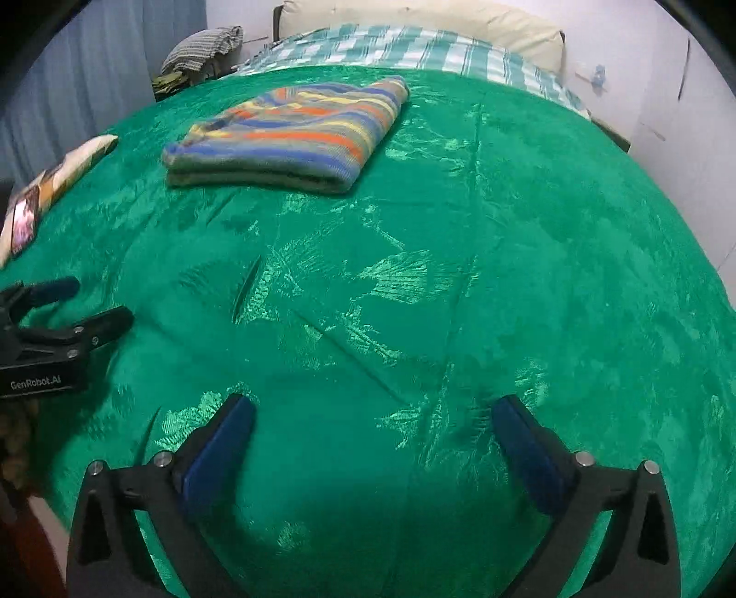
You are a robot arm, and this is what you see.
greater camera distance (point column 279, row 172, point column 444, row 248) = point column 279, row 172
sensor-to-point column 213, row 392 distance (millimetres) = 98
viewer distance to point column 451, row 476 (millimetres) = 87
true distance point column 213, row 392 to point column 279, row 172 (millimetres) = 138
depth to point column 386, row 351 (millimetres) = 109
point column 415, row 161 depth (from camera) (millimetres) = 188
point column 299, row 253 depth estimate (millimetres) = 134
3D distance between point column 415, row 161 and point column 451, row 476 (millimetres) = 201
